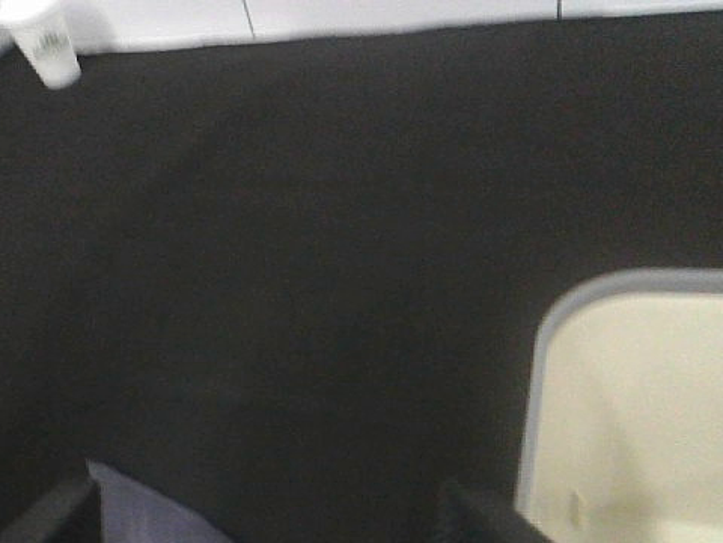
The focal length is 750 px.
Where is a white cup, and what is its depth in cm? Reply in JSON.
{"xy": [35, 23], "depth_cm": 86.0}
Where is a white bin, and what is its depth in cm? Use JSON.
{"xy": [661, 411], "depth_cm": 37.1}
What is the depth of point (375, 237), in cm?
62.9
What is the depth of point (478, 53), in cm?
75.2
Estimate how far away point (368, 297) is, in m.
0.591
